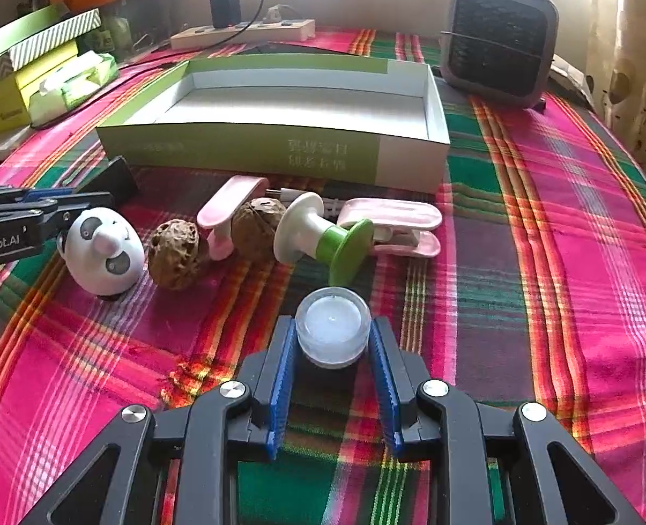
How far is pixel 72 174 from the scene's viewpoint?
21.6 cm

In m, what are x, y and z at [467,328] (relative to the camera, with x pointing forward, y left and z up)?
(0.130, -0.062, -0.029)

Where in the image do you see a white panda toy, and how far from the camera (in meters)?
(104, 251), 0.128 meters

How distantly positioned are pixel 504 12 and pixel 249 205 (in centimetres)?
29.6

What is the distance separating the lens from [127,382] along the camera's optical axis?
0.115m

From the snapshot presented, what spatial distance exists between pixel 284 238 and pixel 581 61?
710mm

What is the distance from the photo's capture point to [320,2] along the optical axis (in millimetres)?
485

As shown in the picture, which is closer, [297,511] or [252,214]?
[297,511]

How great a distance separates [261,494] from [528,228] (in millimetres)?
189

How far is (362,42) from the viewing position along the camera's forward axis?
0.425m

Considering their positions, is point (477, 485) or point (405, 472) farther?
point (405, 472)

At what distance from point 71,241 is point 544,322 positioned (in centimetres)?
23.0

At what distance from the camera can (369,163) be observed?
6.86 inches

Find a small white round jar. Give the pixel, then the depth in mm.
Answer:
(332, 326), 116 mm

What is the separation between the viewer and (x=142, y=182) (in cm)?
19.9

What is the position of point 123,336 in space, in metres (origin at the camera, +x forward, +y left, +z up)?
(0.128, 0.091, -0.035)

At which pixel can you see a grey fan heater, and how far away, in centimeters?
(501, 39), 22.7 centimeters

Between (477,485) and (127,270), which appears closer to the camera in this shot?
(477,485)

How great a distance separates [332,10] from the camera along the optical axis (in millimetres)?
494

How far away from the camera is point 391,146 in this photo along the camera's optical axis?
6.42 inches
